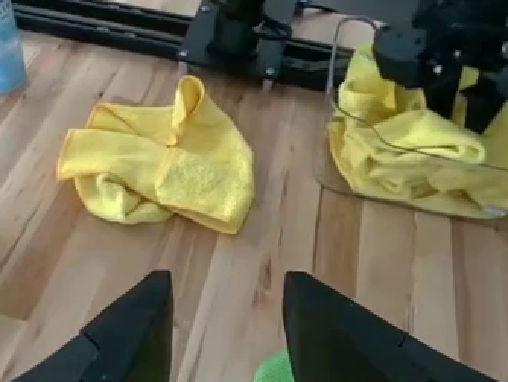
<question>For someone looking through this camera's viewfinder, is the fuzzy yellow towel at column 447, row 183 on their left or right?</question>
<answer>right</answer>
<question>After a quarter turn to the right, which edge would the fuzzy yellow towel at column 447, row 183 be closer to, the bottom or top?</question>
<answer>bottom</answer>
